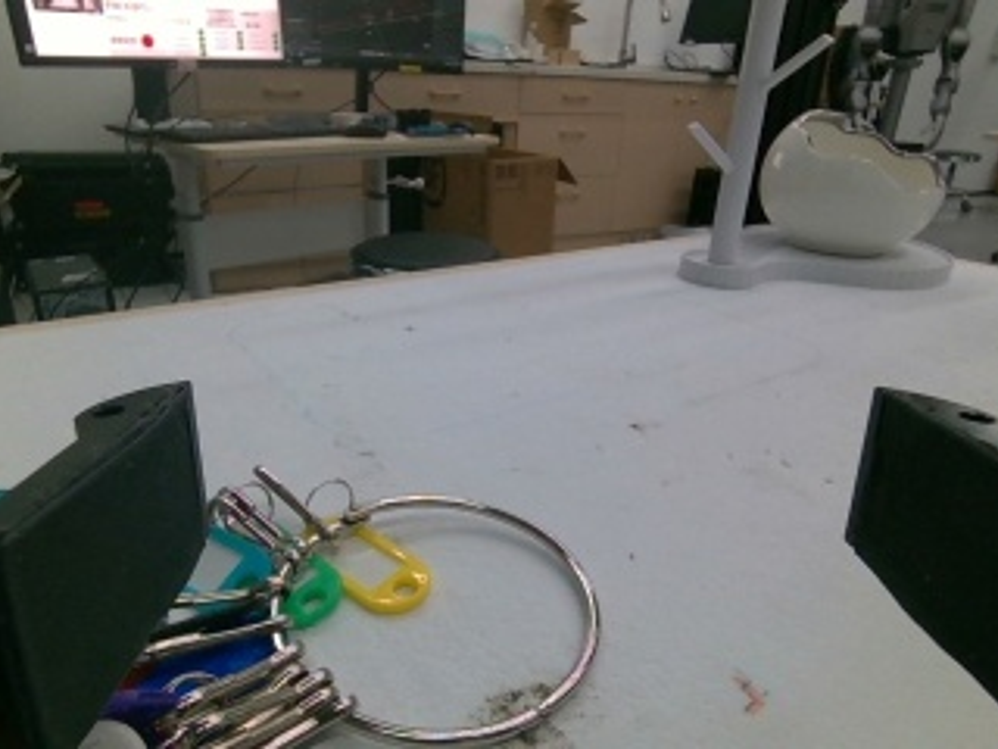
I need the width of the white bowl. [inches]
About 4.9 in, judging by the image.
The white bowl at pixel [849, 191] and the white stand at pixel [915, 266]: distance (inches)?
Approximately 3.1 in.
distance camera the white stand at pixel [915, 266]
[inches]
Somewhere near 20.3 in.
